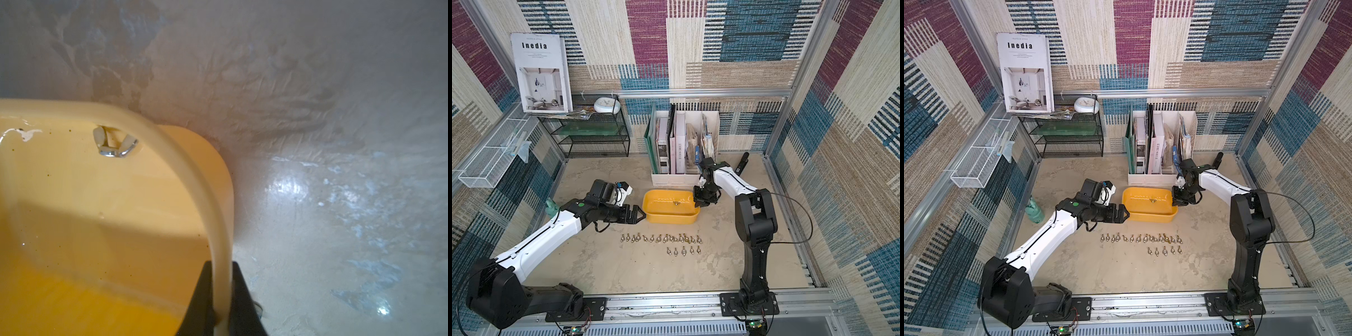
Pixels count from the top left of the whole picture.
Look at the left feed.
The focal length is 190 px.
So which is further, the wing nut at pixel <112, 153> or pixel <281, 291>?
Pixel <281, 291> is further away.
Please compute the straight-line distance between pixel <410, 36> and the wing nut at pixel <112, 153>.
16.8cm
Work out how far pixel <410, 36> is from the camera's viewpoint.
7.8cm from the camera.
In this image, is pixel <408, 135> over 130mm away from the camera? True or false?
false
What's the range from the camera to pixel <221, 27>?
About 9.7cm from the camera.
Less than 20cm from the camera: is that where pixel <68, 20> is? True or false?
true
